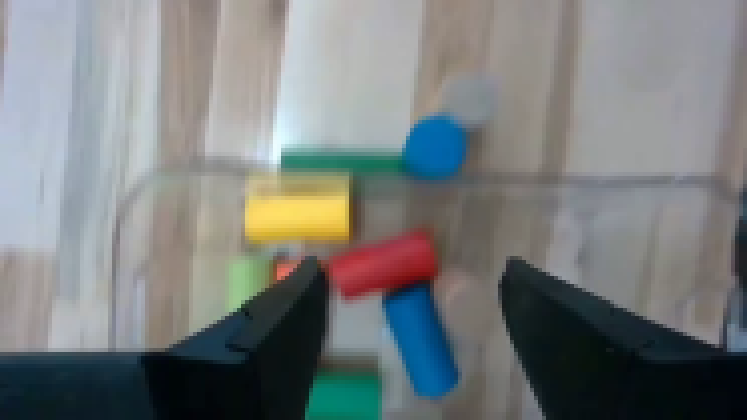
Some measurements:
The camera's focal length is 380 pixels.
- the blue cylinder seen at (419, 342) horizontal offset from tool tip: 14 mm right.
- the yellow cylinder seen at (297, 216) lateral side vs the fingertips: Left.
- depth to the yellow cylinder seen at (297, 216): 216 mm.
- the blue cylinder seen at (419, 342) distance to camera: 219 mm.
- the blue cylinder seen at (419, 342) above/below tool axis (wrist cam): 89 mm down.
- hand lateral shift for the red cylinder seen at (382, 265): 7 mm left.
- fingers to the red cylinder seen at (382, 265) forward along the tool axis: 100 mm.
